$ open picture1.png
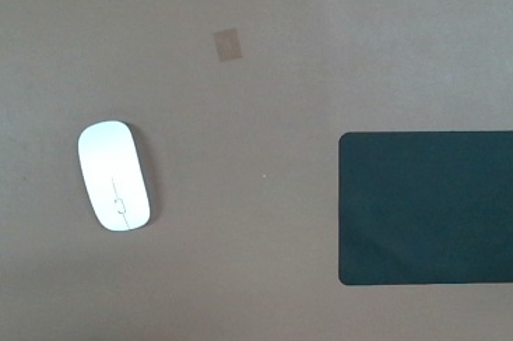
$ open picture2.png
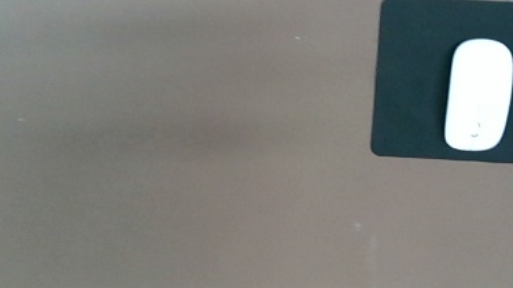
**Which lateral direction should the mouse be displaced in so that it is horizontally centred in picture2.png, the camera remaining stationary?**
Left

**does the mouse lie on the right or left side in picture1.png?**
Left

